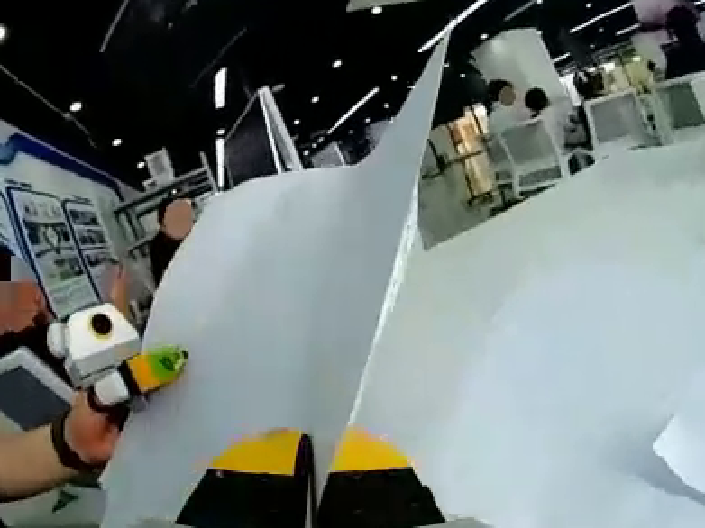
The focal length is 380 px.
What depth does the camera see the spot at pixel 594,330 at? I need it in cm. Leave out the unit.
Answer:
23.5
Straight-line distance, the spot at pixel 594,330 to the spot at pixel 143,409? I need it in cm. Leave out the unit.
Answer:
33.5
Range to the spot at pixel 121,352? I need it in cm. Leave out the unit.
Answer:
29.5
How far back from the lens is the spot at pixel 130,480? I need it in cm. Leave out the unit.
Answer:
20.2
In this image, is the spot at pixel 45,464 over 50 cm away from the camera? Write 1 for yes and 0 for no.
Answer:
0
